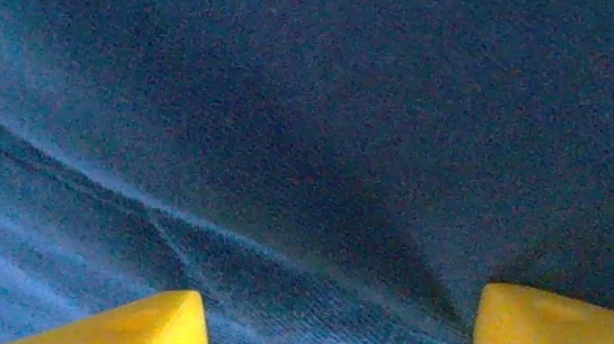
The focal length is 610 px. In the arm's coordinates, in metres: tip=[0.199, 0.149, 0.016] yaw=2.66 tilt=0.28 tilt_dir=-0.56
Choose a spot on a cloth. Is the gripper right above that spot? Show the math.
Cloth: at (328, 22)
Spot straight below the gripper: (363, 270)
Error right in the image ≈ -0.003 m
Error up in the image ≈ 0.046 m
Image right, in the arm's axes = (cos(yaw), sin(yaw)) = (cos(2.66), sin(2.66)) = (-0.886, 0.463)
Image up, in the arm's axes = (-sin(yaw), cos(yaw)) = (-0.463, -0.886)
Move = error right × image right + error up × image up = -0.003 × (-0.886, 0.463) + 0.046 × (-0.463, -0.886) = (-0.019, -0.042) m
New position = tip + move = (0.199, 0.149) + (-0.019, -0.042) = (0.180, 0.107) m
Length of the move = √((-0.019)² + (-0.042)²) = 0.046 m
Lined up (within 0.02 m)? 0.046 ≥ 0.02, so no
